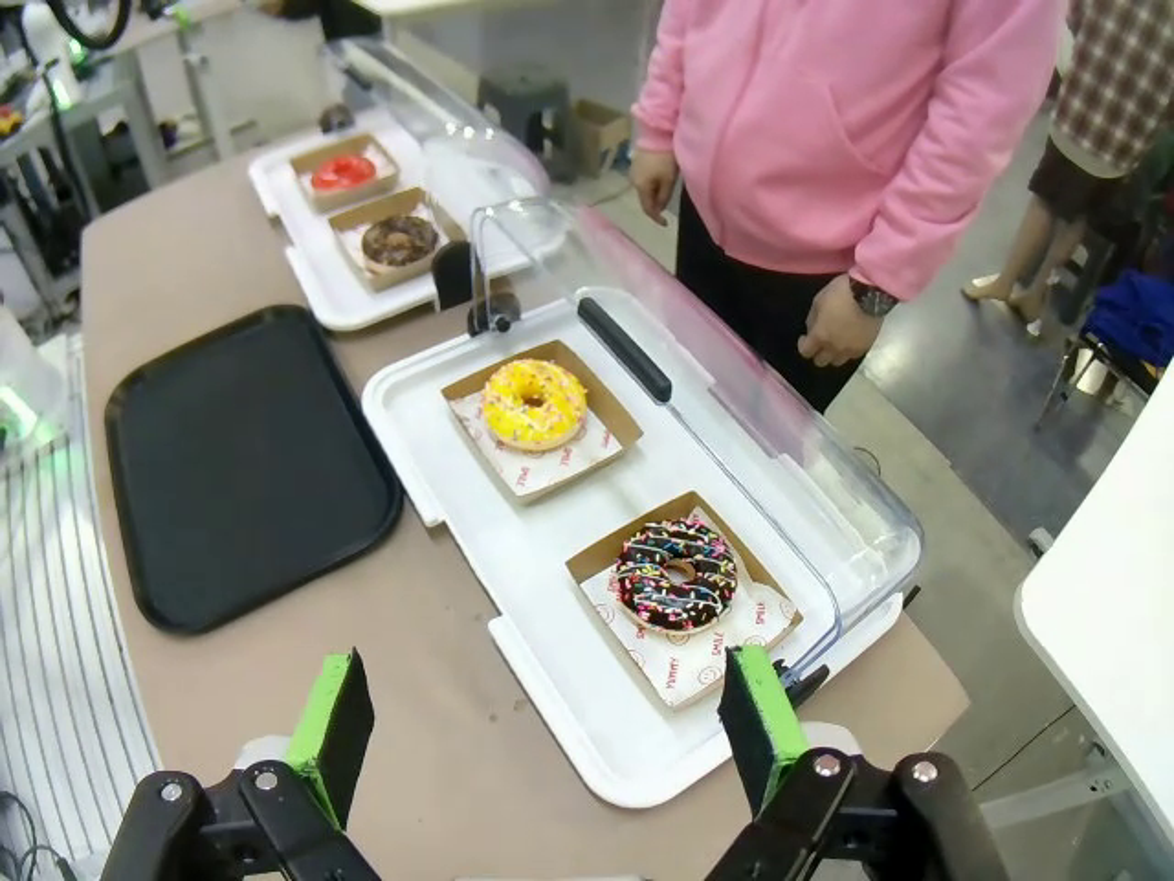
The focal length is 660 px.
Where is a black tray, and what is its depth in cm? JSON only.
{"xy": [254, 478], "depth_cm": 56.8}
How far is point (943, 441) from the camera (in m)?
1.819
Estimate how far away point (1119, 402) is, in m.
1.988
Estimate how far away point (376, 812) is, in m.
0.409
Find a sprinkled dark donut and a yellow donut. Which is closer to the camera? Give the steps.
Sprinkled dark donut: pixel (686, 549), depth ≈ 50.2 cm
Yellow donut: pixel (536, 402), depth ≈ 60.5 cm
Compare the depths: 50.2 < 60.5
Closer: sprinkled dark donut
